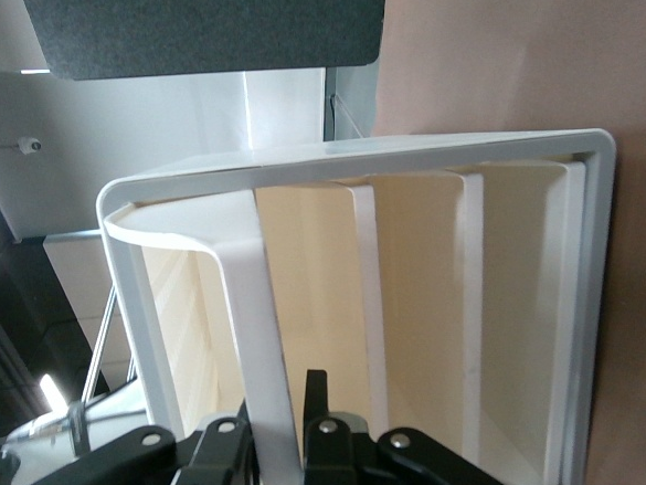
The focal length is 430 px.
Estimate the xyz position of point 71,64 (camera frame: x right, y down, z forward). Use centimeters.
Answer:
(-139.6, -98.6, 234.1)

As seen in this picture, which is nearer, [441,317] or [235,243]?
[235,243]

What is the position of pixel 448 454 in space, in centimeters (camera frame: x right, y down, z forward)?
(3.1, 5.3, 10.5)

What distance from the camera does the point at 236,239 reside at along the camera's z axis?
114mm

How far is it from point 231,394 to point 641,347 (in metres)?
0.30

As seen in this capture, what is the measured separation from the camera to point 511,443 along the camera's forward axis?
36.3cm

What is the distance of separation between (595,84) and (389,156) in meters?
0.15

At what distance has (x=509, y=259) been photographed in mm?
309

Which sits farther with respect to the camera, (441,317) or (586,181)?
(441,317)

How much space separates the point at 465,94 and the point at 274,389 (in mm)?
390

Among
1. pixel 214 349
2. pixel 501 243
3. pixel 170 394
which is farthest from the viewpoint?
pixel 214 349

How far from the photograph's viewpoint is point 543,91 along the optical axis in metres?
0.32

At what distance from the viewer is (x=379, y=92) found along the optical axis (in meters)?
0.67

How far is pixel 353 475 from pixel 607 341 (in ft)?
0.87

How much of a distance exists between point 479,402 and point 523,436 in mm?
94

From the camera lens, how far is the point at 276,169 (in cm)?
21.9

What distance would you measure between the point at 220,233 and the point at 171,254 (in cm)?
16.9

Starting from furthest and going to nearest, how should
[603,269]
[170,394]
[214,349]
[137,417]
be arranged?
[137,417], [214,349], [603,269], [170,394]

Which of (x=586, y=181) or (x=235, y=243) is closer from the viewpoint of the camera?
(x=235, y=243)

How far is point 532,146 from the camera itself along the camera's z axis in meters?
0.24

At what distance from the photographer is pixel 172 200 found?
0.707 ft

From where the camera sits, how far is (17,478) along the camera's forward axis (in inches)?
15.65

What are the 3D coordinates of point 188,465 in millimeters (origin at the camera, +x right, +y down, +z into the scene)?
(-33, 55, 103)
